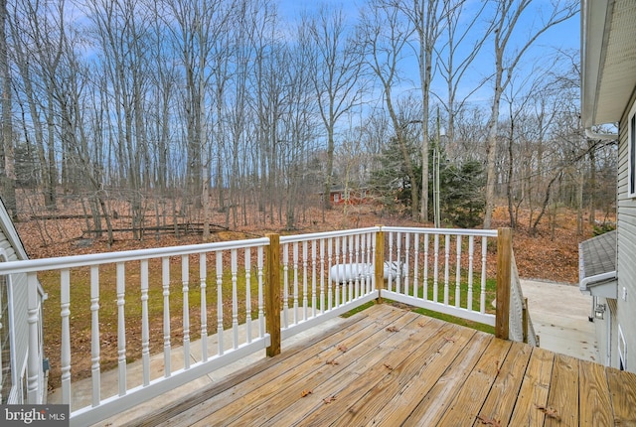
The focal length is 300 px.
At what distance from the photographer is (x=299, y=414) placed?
5.77 feet

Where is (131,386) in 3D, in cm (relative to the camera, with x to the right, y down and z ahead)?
(-192, 179, 308)

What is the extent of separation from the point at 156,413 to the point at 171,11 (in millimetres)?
11488

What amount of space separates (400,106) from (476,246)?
7.46 m

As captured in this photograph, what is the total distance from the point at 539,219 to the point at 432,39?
26.7 feet

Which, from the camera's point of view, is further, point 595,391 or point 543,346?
point 543,346

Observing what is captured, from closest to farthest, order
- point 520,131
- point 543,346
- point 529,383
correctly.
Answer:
point 529,383
point 543,346
point 520,131

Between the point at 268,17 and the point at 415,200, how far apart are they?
30.6 ft

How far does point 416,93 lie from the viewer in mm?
13312

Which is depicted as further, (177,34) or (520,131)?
(520,131)

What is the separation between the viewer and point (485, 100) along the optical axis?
1261 cm

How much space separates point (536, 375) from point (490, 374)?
12.4 inches

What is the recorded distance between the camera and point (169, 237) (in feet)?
32.8

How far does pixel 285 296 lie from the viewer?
2.62 metres

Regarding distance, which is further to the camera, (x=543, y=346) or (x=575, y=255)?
(x=575, y=255)

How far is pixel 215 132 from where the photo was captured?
38.6 ft

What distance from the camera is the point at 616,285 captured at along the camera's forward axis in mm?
4125

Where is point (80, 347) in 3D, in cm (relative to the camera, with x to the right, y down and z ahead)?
(-318, 179, 399)

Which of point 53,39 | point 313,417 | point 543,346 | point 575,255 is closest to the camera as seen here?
point 313,417

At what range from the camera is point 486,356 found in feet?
7.95

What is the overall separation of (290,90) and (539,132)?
10.1 meters

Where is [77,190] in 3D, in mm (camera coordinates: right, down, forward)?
(-7247, -702, 8961)

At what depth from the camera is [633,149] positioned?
10.9ft
